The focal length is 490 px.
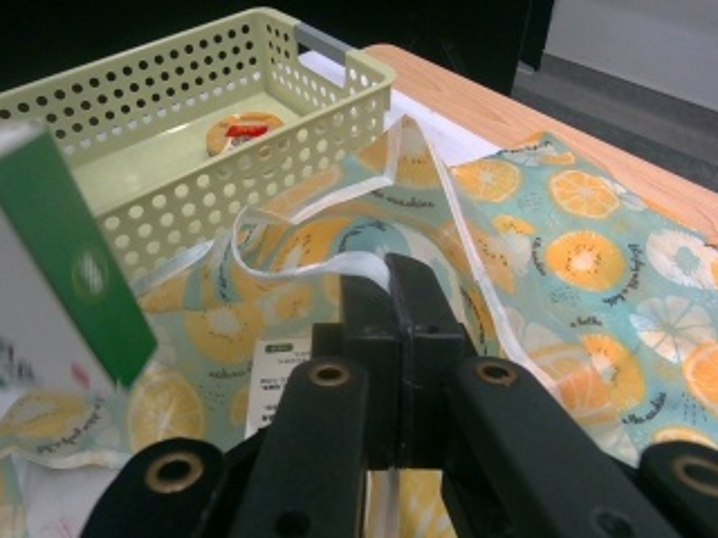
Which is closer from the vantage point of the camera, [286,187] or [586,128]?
[286,187]

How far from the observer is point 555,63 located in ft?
5.57

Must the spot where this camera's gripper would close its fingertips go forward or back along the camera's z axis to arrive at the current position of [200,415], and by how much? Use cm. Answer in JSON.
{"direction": "forward", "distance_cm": 13.0}

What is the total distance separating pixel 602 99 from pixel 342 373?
180.0 centimetres

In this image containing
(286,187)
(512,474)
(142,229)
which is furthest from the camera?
(286,187)

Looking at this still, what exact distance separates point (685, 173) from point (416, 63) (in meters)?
1.10

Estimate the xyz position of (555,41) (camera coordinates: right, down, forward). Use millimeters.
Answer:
(662, -770, 1669)

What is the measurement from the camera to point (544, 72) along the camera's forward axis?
1735 millimetres

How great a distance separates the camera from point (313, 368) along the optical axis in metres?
0.07

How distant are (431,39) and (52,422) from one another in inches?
56.55

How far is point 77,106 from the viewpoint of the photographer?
40.8 cm

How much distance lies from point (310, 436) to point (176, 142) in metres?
0.46

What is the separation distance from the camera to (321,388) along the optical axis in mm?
70

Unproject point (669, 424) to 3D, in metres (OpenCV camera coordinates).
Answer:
(0.157, 0.079, 0.253)

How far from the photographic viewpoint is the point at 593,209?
0.36 m

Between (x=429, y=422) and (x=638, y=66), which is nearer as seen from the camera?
(x=429, y=422)

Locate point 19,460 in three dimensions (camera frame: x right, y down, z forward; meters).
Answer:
(-0.179, 0.101, 0.247)

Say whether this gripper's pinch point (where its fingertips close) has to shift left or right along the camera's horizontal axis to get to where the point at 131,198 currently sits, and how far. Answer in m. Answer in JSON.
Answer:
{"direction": "left", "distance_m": 0.137}

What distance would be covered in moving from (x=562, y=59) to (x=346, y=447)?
6.265ft

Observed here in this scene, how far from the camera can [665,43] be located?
1.41 meters

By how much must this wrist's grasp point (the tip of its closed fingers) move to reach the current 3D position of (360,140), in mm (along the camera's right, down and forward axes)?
(-3, -103, 254)

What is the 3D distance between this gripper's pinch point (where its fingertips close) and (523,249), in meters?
0.25

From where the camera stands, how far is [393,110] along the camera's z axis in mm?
482

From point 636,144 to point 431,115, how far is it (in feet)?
3.99

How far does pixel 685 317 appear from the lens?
29.4 centimetres

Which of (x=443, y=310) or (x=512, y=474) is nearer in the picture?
(x=512, y=474)

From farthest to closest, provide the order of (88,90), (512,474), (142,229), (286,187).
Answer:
(88,90) → (286,187) → (142,229) → (512,474)
